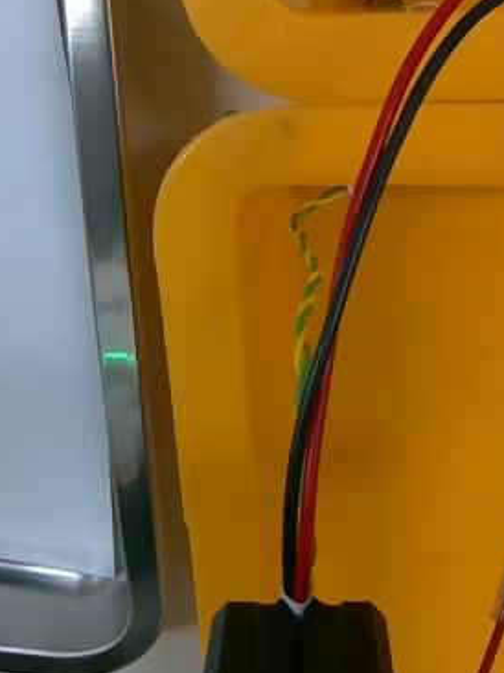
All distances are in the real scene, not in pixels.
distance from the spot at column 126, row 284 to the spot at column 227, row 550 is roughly 7.0 cm
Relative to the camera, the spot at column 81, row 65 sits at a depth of 16.8 cm.
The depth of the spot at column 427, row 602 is 25.0 cm.
